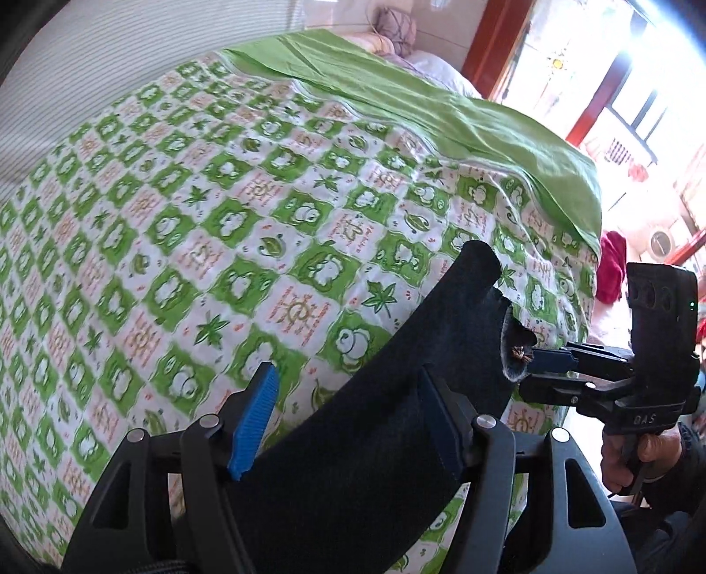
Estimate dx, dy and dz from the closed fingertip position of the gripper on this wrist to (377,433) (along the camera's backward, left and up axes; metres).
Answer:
(-0.002, -0.017, -0.039)

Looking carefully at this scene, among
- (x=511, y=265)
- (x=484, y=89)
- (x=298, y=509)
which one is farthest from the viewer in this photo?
(x=484, y=89)

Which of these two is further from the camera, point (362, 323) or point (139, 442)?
point (362, 323)

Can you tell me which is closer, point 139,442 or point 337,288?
point 139,442

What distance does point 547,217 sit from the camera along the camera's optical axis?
0.251 metres

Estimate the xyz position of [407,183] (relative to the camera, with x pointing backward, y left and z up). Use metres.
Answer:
(-0.240, -0.057, 0.108)

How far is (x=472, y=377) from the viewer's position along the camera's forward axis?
146 mm

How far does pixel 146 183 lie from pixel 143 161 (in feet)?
0.128

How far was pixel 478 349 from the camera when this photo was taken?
0.493 feet

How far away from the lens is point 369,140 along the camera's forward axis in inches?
10.19

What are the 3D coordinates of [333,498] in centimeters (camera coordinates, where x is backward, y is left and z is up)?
(-12.1, 0.7, -11.2)

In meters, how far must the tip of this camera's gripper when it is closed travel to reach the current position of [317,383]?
0.035

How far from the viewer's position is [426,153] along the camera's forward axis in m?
0.269

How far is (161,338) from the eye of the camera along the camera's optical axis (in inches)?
6.13

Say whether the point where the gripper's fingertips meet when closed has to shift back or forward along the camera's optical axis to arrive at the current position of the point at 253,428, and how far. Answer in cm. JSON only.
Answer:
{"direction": "back", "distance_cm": 4.7}

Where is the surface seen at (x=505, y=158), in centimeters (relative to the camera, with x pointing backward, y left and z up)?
(-26.9, -20.0, 17.5)

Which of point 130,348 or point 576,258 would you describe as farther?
point 576,258

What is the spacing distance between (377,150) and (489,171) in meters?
0.124

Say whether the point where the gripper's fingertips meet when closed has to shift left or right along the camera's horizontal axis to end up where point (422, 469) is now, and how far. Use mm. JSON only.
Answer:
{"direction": "right", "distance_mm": 44}

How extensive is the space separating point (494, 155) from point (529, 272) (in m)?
0.168

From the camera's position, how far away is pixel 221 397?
146 mm

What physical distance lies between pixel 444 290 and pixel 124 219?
27.0 centimetres

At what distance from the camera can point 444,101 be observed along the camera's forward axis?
0.332 meters

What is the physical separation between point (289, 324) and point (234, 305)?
0.040 m

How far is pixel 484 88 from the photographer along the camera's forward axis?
3.521 ft

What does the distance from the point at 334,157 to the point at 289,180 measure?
0.054m

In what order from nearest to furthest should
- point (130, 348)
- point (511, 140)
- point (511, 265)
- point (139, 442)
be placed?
1. point (139, 442)
2. point (130, 348)
3. point (511, 265)
4. point (511, 140)
